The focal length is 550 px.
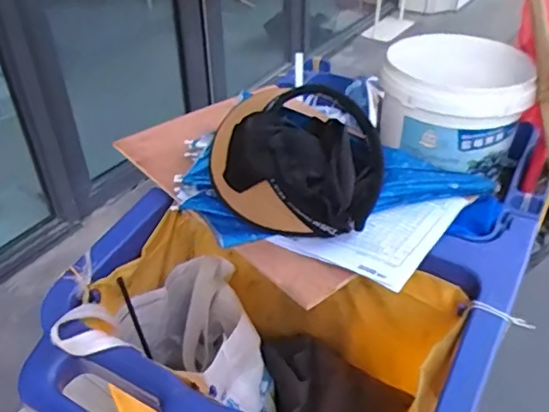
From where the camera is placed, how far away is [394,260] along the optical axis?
58.1 centimetres

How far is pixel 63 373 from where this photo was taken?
538 mm

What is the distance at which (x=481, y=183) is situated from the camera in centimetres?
68.4

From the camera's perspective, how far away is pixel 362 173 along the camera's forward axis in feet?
1.986

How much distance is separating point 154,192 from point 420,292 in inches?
13.49

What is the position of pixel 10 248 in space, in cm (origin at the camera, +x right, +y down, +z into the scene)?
(-84.1, 13.5, 172.3)

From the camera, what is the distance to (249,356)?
27.65 inches

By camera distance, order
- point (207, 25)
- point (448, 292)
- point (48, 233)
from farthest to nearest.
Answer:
point (207, 25) → point (48, 233) → point (448, 292)

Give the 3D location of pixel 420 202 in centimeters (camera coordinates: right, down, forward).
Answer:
(17.5, -0.4, 66.8)

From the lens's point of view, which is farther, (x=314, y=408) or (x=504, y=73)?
(x=504, y=73)

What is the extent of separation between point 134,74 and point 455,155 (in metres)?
1.653

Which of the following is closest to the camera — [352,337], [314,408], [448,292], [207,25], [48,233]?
[448,292]

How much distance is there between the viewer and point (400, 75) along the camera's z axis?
72.1cm

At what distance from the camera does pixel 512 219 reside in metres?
0.670

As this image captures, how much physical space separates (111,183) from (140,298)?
4.534 ft

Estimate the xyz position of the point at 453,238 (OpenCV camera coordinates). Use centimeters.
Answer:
(20.5, 3.7, 64.1)

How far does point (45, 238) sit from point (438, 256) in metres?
1.500

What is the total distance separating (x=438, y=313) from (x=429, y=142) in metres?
0.232

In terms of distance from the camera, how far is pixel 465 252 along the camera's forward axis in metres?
0.630

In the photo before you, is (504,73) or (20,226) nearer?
(504,73)

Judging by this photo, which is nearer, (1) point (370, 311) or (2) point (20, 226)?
(1) point (370, 311)

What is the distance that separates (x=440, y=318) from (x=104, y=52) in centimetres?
164.0

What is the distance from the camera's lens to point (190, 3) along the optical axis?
2.107m
